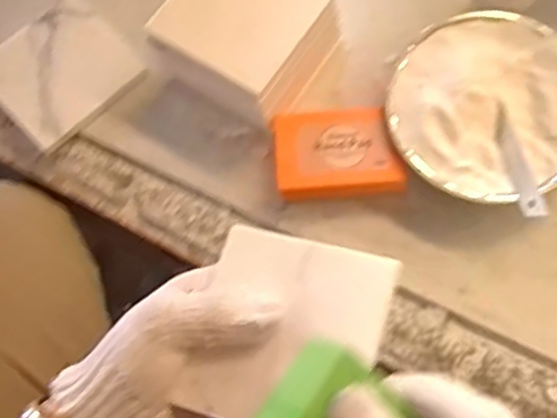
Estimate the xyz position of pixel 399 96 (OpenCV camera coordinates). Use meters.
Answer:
(0.088, -0.082, 0.483)

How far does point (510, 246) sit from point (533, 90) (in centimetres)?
11.9

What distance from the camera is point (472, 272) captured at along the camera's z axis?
471mm

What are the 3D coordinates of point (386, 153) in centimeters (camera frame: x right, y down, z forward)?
(7.9, -4.0, 48.3)

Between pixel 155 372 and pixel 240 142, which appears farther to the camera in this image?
pixel 240 142

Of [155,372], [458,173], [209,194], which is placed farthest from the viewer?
[209,194]

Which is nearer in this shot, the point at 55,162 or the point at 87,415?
the point at 87,415

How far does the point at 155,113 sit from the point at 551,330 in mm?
342

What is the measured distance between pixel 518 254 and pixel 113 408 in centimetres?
28.3

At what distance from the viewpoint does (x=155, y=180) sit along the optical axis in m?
0.540

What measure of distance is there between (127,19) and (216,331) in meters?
0.323

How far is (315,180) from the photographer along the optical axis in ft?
1.608

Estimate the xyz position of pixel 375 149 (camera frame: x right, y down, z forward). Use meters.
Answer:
(0.071, -0.043, 0.486)

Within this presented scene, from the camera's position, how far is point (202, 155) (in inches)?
20.96

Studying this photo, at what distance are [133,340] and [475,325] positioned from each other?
0.781ft

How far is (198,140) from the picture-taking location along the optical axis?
1.761 feet

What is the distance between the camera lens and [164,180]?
538 millimetres

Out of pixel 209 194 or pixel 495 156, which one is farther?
pixel 209 194

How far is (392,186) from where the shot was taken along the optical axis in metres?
0.481

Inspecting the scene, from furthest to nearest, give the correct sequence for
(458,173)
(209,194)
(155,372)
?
(209,194) > (458,173) > (155,372)

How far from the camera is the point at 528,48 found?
48.8 centimetres

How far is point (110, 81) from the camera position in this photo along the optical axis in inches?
21.92

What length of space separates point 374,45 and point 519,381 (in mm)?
278
